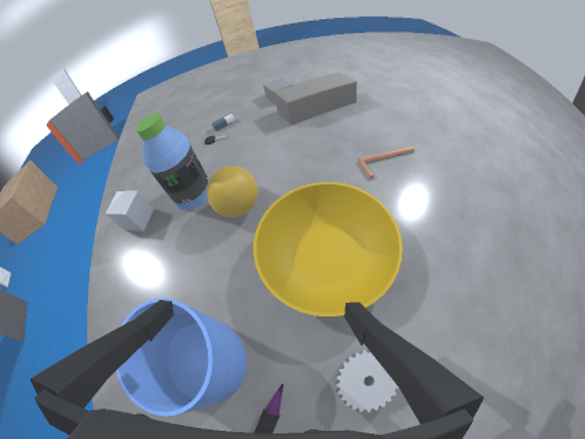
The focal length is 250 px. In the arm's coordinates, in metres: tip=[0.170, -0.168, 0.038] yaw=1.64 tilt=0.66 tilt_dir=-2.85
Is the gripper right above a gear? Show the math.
Gear: at (355, 386)
Spot straight below the gripper: (281, 332)
Offset right in the image: about 0.061 m
Offset up in the image: about -0.050 m
Image right, in the arm's axes = (cos(yaw), sin(yaw)) = (cos(1.64), sin(1.64)) = (-0.069, 0.998)
Image up, in the arm's axes = (-sin(yaw), cos(yaw)) = (-0.998, -0.069)
Move = offset right * image right + offset up * image up = 0.061 * (-0.069, 0.998) + (-0.050) * (-0.998, -0.069) = (0.046, 0.064) m
Target = tip + move = (0.170, -0.168) + (0.046, 0.064) = (0.216, -0.104) m
Distance to move = sqrt(0.046^2 + 0.064^2) = 0.079 m
Lined up (within 0.02 m)? 0.079 >= 0.02, so no
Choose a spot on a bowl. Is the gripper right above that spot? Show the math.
Bowl: at (326, 248)
Spot straight below the gripper: (281, 332)
Offset right in the image: about 0.047 m
Offset up in the image: about 0.080 m
Image right, in the arm's axes = (cos(yaw), sin(yaw)) = (cos(1.64), sin(1.64)) = (-0.069, 0.998)
Image up, in the arm's axes = (-sin(yaw), cos(yaw)) = (-0.998, -0.069)
Move = offset right * image right + offset up * image up = 0.047 * (-0.069, 0.998) + 0.080 * (-0.998, -0.069) = (-0.083, 0.041) m
Target = tip + move = (0.170, -0.168) + (-0.083, 0.041) = (0.087, -0.127) m
Distance to move = sqrt((-0.083)^2 + 0.041^2) = 0.093 m
Lined up (within 0.02 m)? 0.093 >= 0.02, so no
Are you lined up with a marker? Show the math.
Marker: at (270, 414)
Spot straight below the gripper: (281, 332)
Offset right in the image: about -0.007 m
Offset up in the image: about -0.074 m
Image right, in the arm's axes = (cos(yaw), sin(yaw)) = (cos(1.64), sin(1.64)) = (-0.069, 0.998)
Image up, in the arm's axes = (-sin(yaw), cos(yaw)) = (-0.998, -0.069)
Move = offset right * image right + offset up * image up = -0.007 * (-0.069, 0.998) + (-0.074) * (-0.998, -0.069) = (0.074, -0.002) m
Target = tip + move = (0.170, -0.168) + (0.074, -0.002) = (0.244, -0.170) m
Distance to move = sqrt(0.074^2 + (-0.002)^2) = 0.074 m
Lined up (within 0.02 m)? 0.074 >= 0.02, so no
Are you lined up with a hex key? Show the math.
Hex key: at (379, 157)
Spot straight below the gripper: (281, 332)
Offset right in the image: about 0.130 m
Offset up in the image: about 0.200 m
Image right, in the arm's axes = (cos(yaw), sin(yaw)) = (cos(1.64), sin(1.64)) = (-0.069, 0.998)
Image up, in the arm's axes = (-sin(yaw), cos(yaw)) = (-0.998, -0.069)
Move = offset right * image right + offset up * image up = 0.130 * (-0.069, 0.998) + 0.200 * (-0.998, -0.069) = (-0.209, 0.116) m
Target = tip + move = (0.170, -0.168) + (-0.209, 0.116) = (-0.039, -0.052) m
Distance to move = sqrt((-0.209)^2 + 0.116^2) = 0.239 m
Lined up (within 0.02 m)? 0.239 >= 0.02, so no
